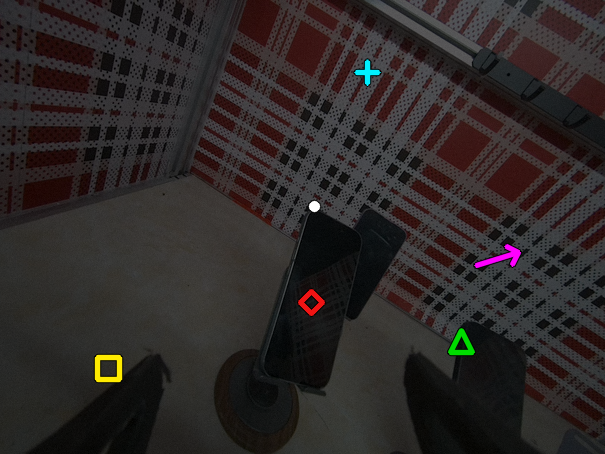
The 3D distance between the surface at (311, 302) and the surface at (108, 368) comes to 19cm.
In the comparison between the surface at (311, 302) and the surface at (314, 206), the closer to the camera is the surface at (311, 302).
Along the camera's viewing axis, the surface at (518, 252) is 59cm out.
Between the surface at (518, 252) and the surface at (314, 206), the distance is 45cm.
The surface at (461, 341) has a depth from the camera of 28cm.
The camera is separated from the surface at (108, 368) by 21cm.
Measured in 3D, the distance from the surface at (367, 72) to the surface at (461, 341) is 46cm.
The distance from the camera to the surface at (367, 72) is 51cm.
